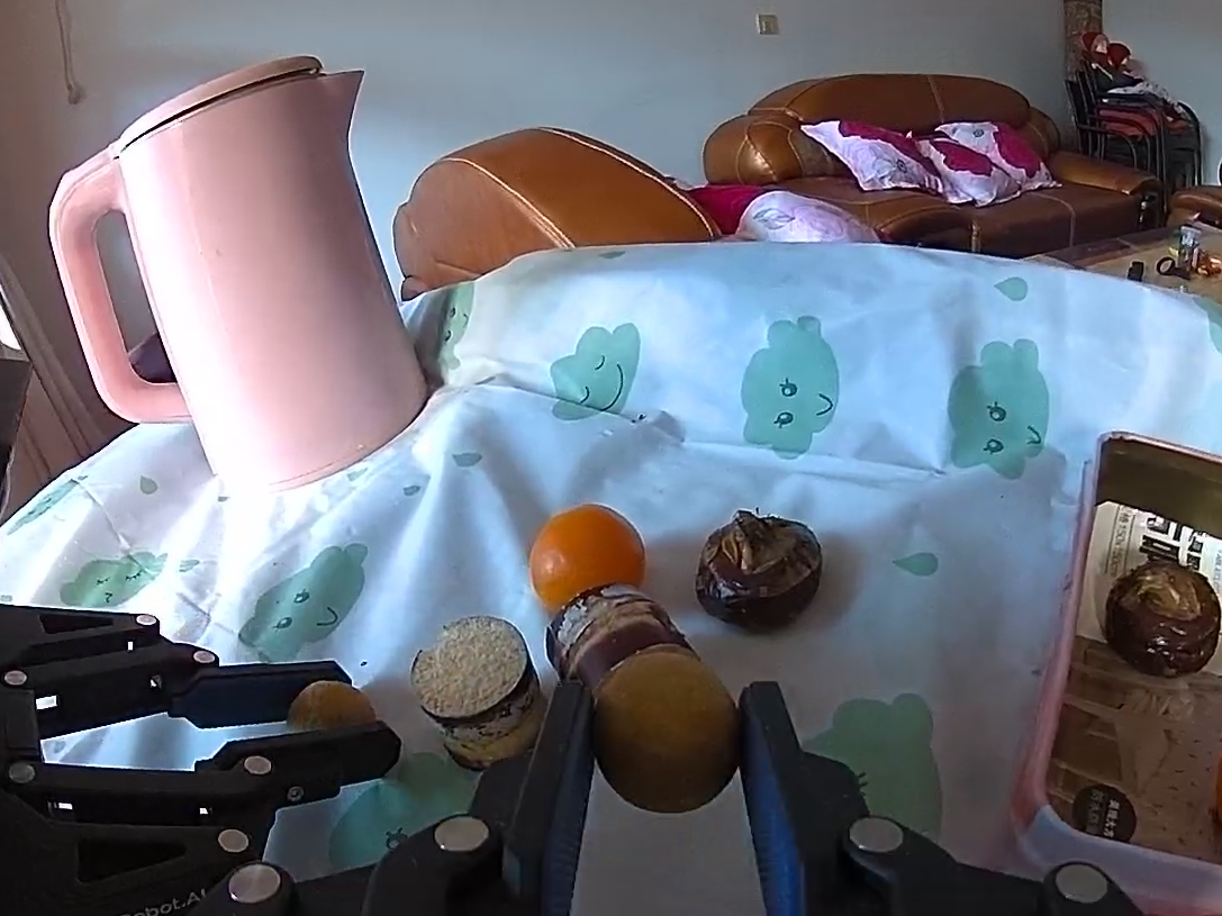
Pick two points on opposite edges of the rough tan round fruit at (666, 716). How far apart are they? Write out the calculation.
Real size ≈ 2.9 cm
Edges: (666, 645), (666, 812)
Size in the image = 812 - 645 = 167 px
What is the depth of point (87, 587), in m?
0.269
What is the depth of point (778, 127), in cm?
218.6
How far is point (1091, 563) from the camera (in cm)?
19.8
